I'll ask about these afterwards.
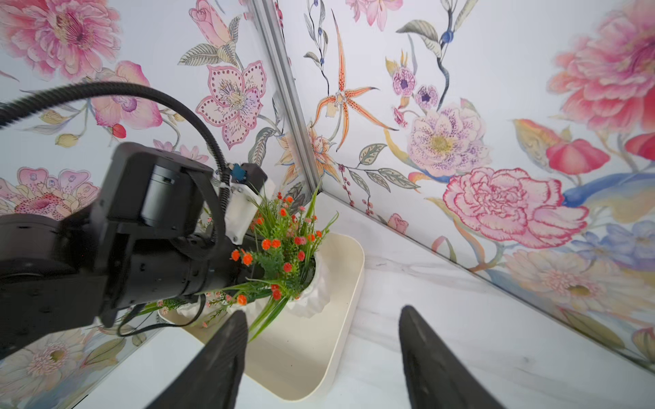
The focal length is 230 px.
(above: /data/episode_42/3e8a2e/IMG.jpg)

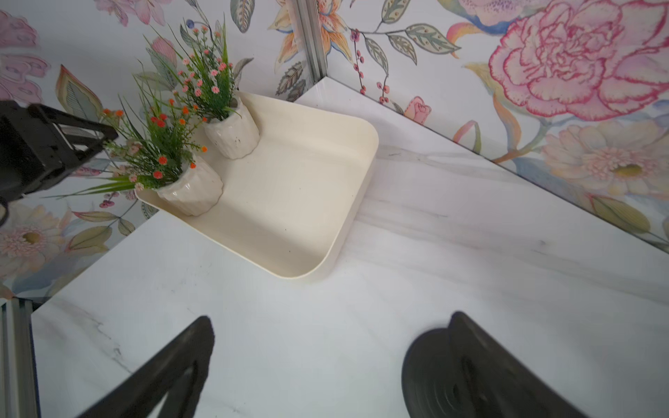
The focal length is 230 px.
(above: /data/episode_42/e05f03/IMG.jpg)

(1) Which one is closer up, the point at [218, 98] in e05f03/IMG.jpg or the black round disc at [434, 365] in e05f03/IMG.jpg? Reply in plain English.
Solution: In the depth comparison of the point at [218, 98] in e05f03/IMG.jpg and the black round disc at [434, 365] in e05f03/IMG.jpg, the closer one is the black round disc at [434, 365] in e05f03/IMG.jpg.
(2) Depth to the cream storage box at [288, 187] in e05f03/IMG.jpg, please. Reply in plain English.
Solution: Looking through the camera, the cream storage box at [288, 187] in e05f03/IMG.jpg is about 16.6 inches away.
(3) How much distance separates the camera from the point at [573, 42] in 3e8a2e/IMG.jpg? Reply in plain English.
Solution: Measured from the camera, the point at [573, 42] in 3e8a2e/IMG.jpg is 7.9 inches away.
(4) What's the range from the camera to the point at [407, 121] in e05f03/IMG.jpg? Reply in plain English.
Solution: The scene depth at the point at [407, 121] in e05f03/IMG.jpg is 17.7 inches.
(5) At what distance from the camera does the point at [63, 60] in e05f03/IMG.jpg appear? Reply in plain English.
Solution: The range from the camera to the point at [63, 60] in e05f03/IMG.jpg is 12.0 inches.
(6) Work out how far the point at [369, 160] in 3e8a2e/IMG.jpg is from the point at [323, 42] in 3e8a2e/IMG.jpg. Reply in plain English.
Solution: A string stretched from the point at [369, 160] in 3e8a2e/IMG.jpg to the point at [323, 42] in 3e8a2e/IMG.jpg would measure 8.6 inches.
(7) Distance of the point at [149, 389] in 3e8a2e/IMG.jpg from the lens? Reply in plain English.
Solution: Along the camera's viewing axis, the point at [149, 389] in 3e8a2e/IMG.jpg is 16.0 inches out.
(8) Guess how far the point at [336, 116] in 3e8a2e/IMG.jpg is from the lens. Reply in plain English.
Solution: The distance from the camera to the point at [336, 116] in 3e8a2e/IMG.jpg is 18.6 inches.
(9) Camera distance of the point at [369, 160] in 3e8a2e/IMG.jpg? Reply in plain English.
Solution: The z-distance from the camera to the point at [369, 160] in 3e8a2e/IMG.jpg is 18.7 inches.
